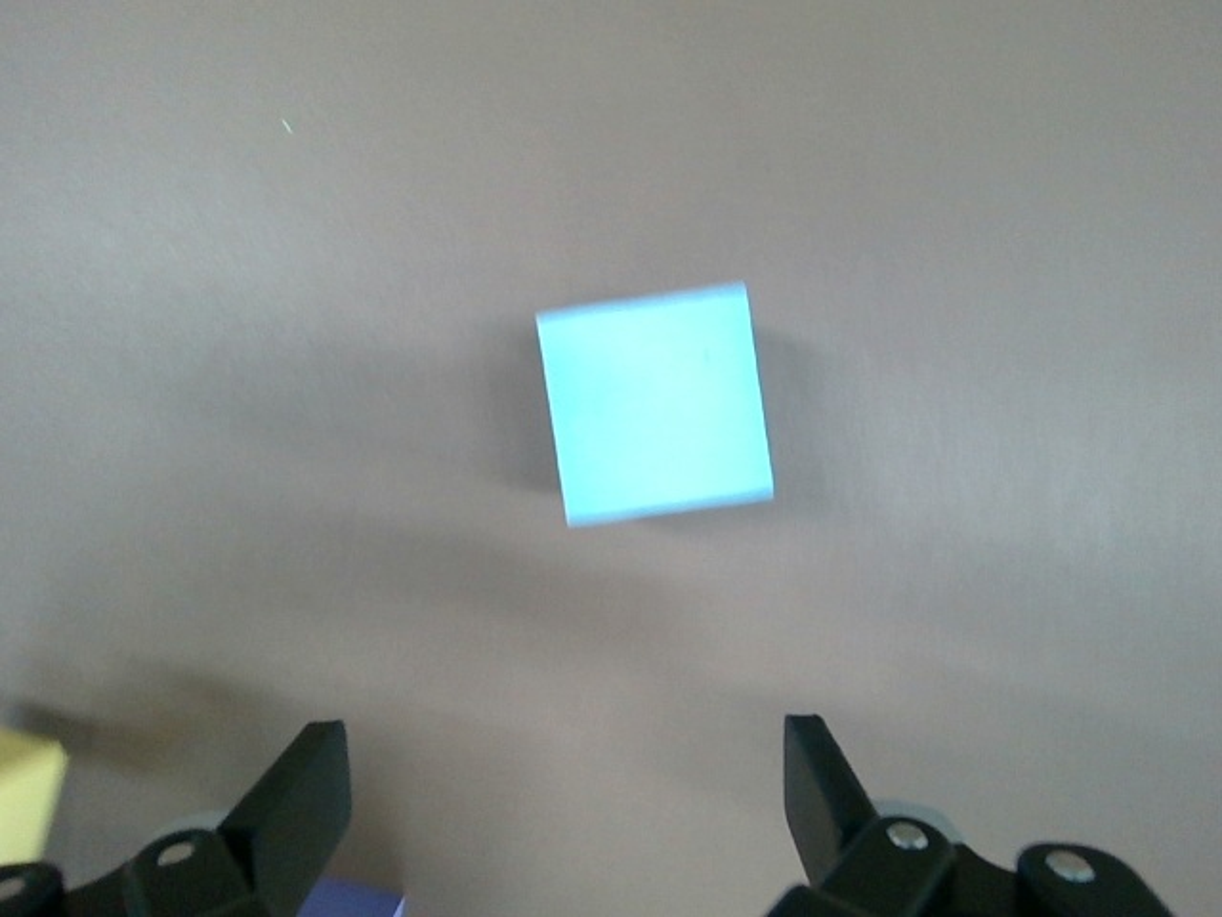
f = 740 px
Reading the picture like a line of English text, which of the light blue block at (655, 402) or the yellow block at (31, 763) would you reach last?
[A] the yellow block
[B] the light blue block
B
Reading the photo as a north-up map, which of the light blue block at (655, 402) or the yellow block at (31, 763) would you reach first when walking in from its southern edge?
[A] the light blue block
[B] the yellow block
B
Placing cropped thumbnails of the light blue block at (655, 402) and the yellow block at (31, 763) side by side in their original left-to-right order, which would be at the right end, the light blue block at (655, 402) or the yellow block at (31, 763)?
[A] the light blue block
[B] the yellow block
A
